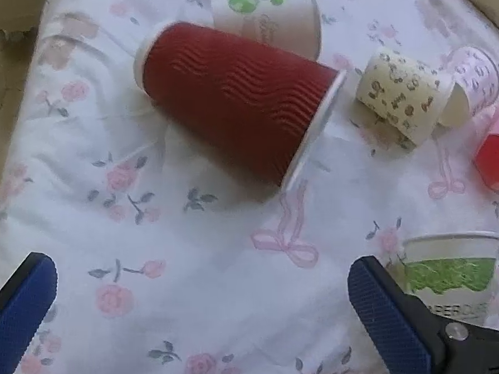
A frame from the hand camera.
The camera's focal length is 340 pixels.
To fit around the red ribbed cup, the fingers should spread 0.069 m.
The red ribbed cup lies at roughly 0.182 m from the camera.
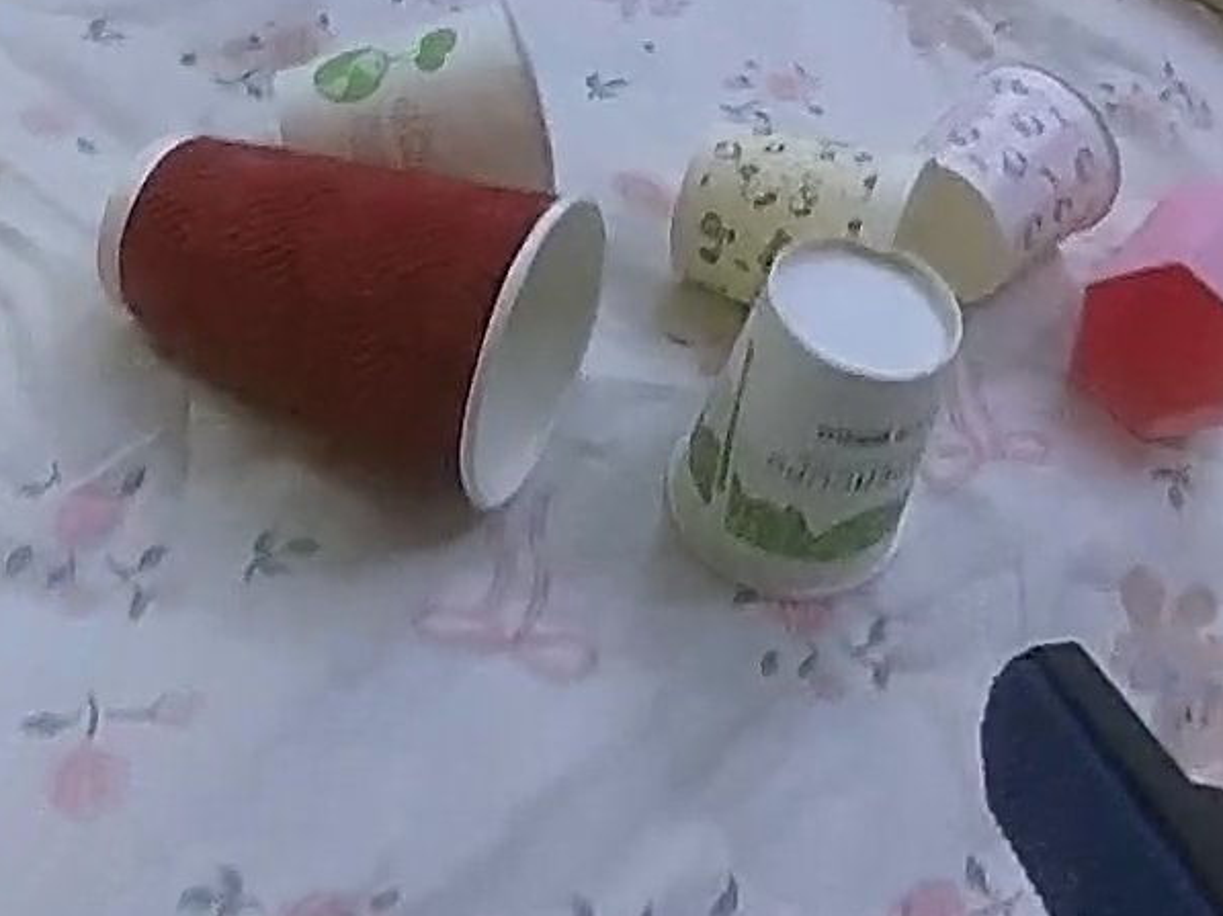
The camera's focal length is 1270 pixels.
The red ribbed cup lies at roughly 0.304 m from the camera.
